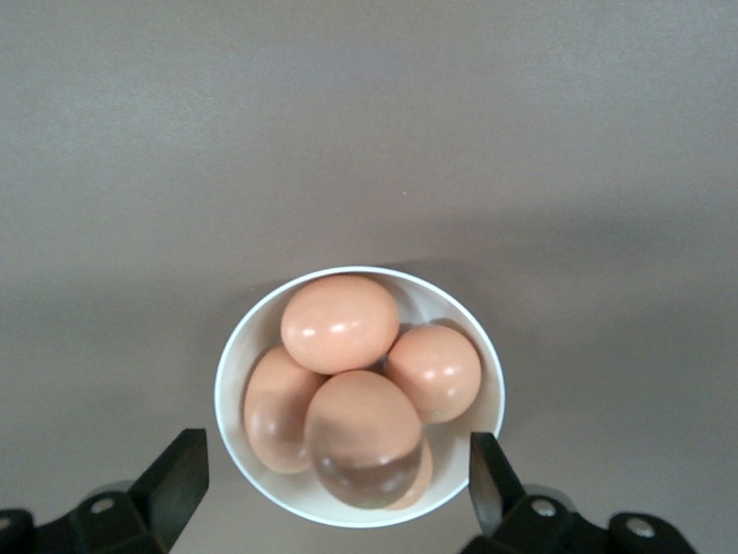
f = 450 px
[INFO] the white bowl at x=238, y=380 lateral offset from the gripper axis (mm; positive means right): -47
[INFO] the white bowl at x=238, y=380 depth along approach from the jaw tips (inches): 1.3
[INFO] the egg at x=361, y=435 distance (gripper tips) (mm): 12
